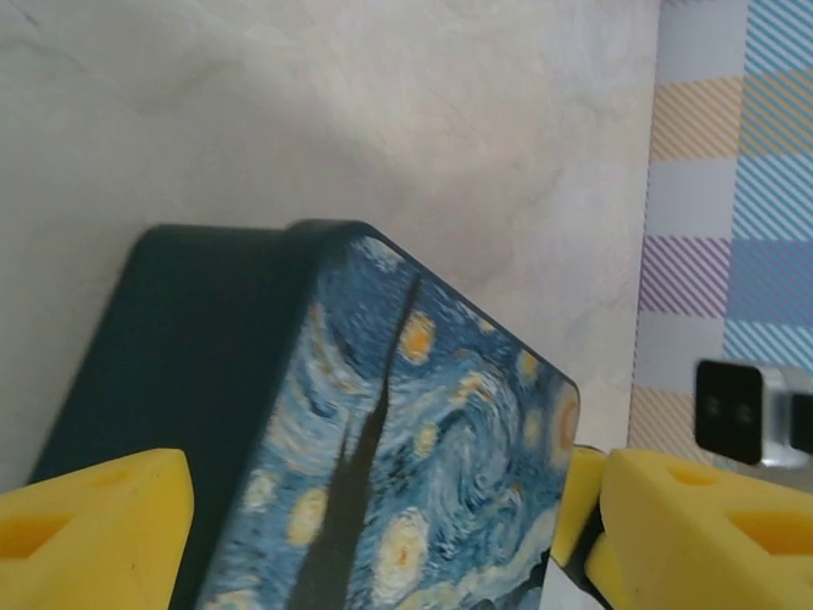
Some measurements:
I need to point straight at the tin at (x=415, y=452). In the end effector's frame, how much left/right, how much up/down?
Right 5 millimeters, down 31 millimeters
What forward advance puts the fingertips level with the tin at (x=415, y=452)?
38 millimeters
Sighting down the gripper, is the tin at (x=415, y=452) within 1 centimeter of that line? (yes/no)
No
